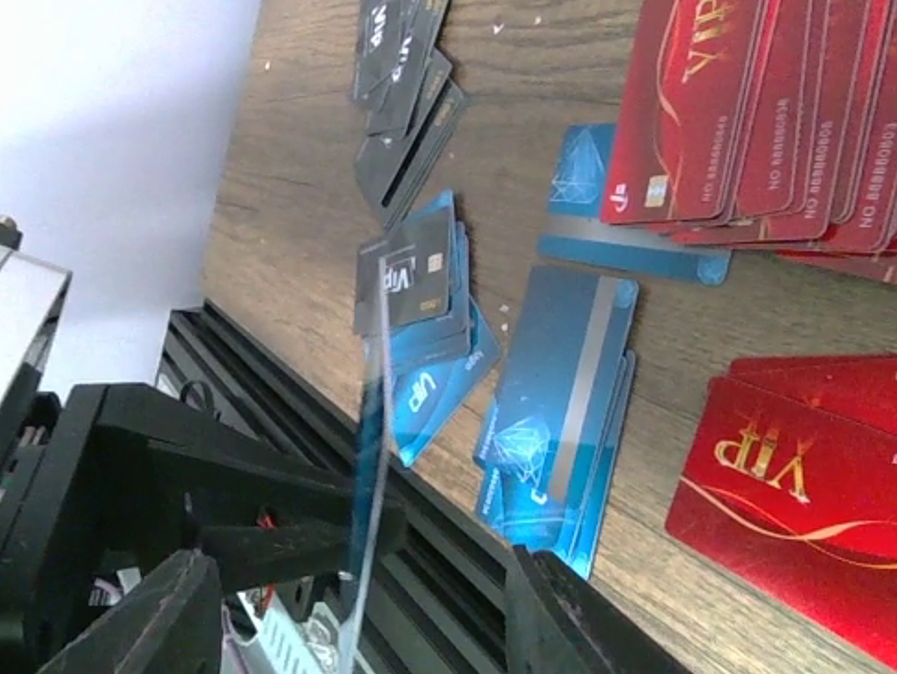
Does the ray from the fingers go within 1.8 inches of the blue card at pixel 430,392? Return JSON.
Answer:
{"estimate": false}
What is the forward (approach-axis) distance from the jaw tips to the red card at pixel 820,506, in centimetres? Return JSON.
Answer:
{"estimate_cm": 8.4}
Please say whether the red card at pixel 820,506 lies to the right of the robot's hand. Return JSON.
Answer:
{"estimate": true}
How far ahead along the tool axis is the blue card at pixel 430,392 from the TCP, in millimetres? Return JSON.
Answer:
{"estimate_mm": 233}
